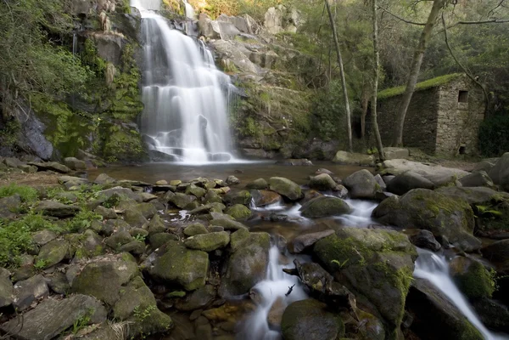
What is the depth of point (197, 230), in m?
3.766
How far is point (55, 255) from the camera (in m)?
2.826
